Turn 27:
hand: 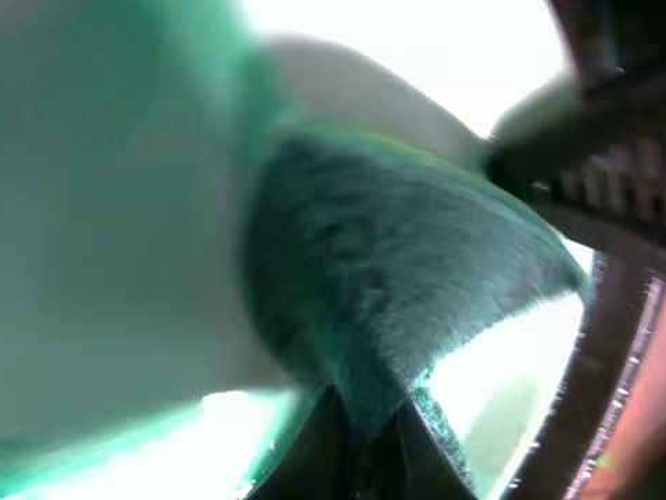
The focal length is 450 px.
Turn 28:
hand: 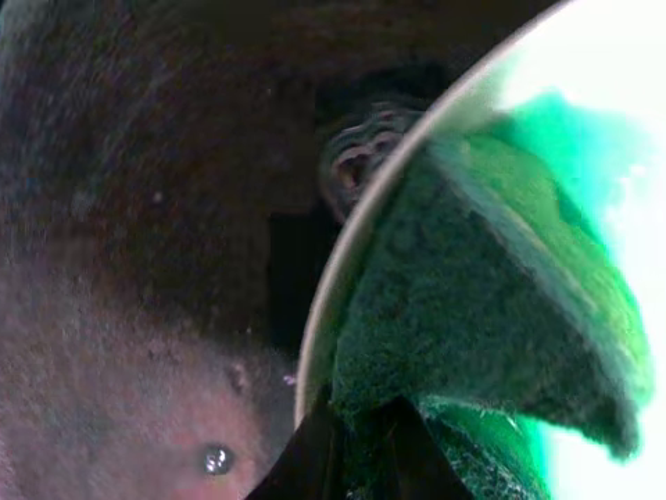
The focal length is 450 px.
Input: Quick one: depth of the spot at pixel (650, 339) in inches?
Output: 4.0 in.
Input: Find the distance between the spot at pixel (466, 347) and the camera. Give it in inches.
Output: 3.7 in.
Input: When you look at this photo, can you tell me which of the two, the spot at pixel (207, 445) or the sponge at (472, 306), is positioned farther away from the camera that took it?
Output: The spot at pixel (207, 445).
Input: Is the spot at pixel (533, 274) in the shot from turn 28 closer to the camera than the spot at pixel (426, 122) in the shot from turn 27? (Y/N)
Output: Y.
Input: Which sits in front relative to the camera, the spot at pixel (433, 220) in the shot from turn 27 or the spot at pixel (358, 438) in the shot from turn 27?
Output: The spot at pixel (358, 438) in the shot from turn 27.
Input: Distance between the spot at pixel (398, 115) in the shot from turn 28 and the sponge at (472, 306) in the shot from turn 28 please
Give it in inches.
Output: 1.7 in.
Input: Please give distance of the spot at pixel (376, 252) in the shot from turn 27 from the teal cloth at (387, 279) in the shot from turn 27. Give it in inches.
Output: 0.3 in.
